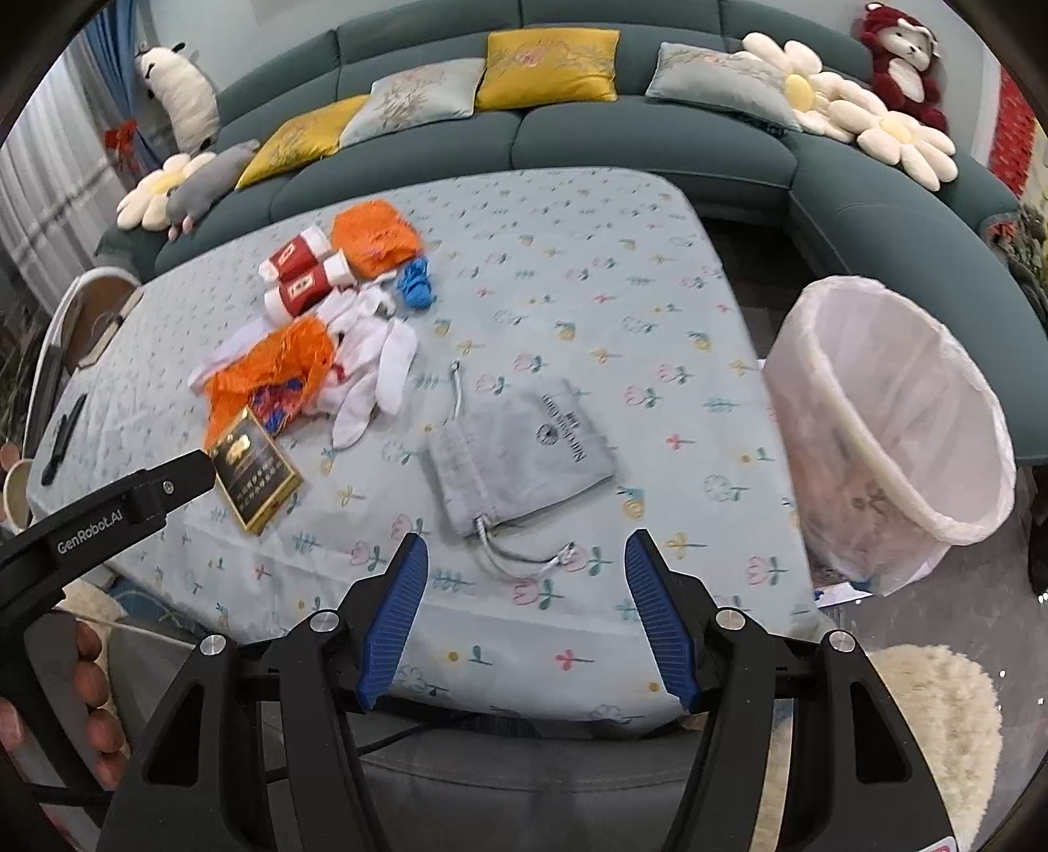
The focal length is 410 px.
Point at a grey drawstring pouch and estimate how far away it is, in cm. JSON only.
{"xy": [517, 456], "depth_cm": 22.9}
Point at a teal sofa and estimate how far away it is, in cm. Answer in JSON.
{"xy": [590, 141], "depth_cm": 73.3}
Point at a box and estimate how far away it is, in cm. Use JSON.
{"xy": [259, 468], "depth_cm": 23.8}
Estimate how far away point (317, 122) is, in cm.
89.9
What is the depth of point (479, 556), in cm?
20.7
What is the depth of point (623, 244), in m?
0.343
